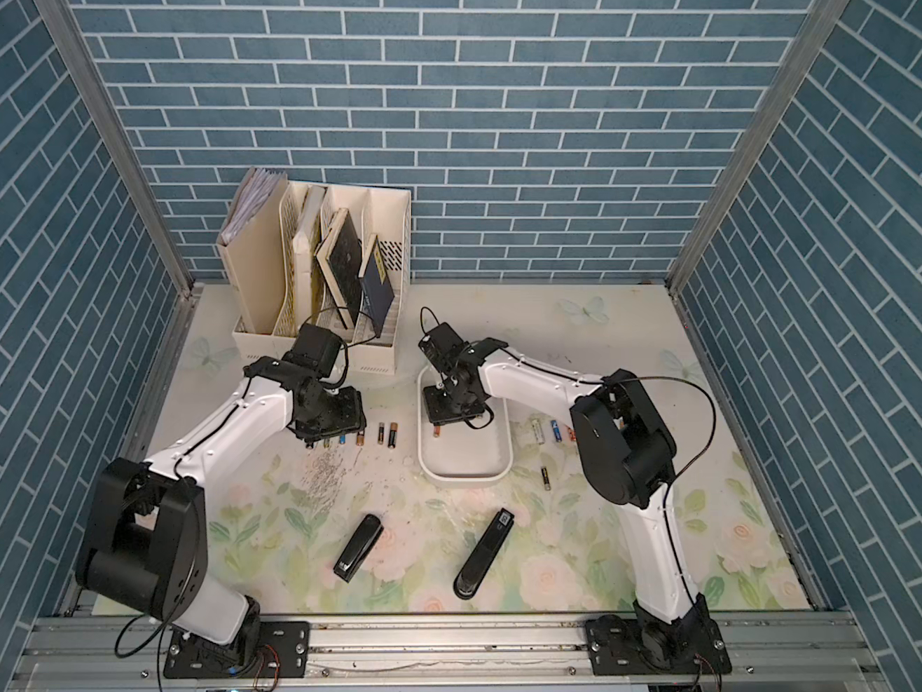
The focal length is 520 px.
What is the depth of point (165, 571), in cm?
43.2
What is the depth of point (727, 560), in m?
0.840
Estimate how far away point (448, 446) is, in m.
0.961
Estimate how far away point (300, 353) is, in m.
0.710
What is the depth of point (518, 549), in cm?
85.1
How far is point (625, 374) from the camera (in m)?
0.600
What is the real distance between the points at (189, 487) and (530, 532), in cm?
61.0
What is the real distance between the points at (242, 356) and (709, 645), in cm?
94.6
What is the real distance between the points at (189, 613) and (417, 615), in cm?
41.4
